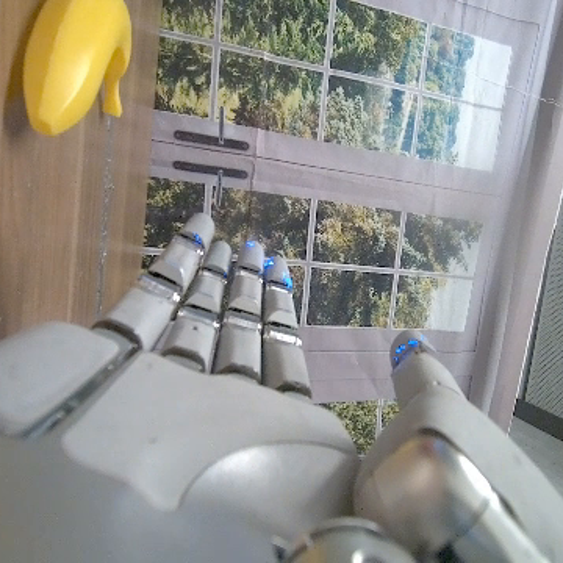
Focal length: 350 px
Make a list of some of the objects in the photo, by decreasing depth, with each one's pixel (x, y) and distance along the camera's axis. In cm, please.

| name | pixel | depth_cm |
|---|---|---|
| window print curtain | [376, 147] | 69.1 |
| yellow toy banana | [74, 46] | 17.5 |

